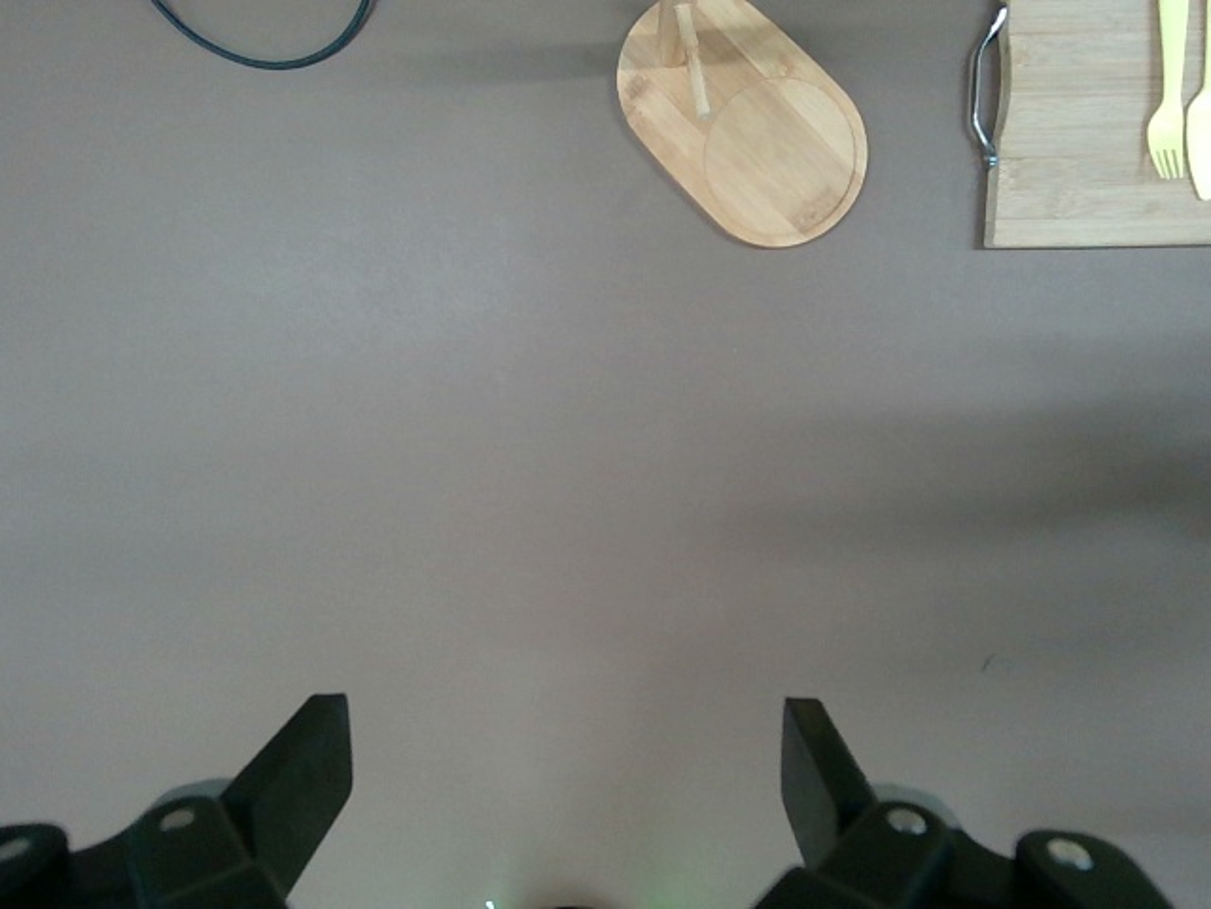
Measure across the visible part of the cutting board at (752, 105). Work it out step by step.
Actual size: about 13.6 cm
Opposite edges: (678, 181), (805, 53)
Size in pixels = sqrt((805 - 678)^2 + (181 - 53)^2) = 180 px
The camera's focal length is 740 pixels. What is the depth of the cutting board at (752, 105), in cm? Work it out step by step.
Distance from the camera = focal length * actual size / size in pixels = 740 * 13.6 / 180 = 55.9 cm
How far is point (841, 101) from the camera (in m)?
0.57
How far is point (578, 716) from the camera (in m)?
0.67
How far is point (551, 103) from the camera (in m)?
0.58
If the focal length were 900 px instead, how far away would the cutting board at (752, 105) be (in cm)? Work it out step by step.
Distance from the camera = focal length * actual size / size in pixels = 900 * 13.6 / 180 = 68.0 cm
